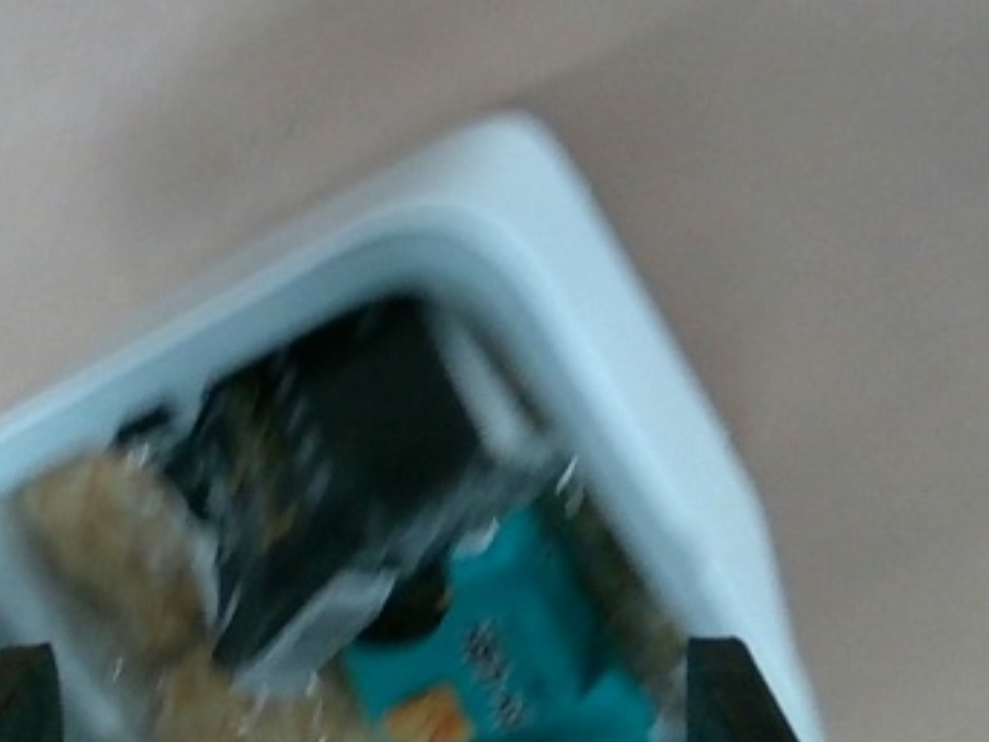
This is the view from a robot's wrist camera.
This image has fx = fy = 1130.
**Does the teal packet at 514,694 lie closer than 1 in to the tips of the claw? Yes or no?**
No.

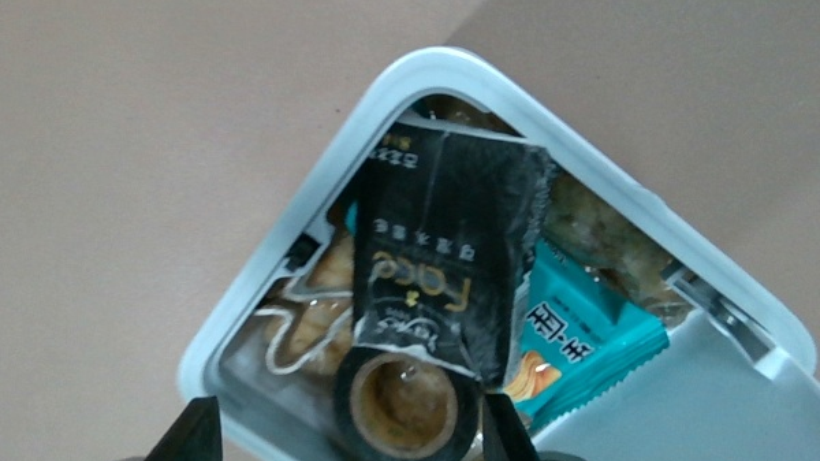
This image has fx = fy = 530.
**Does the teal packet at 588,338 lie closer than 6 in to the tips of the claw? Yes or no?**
Yes.

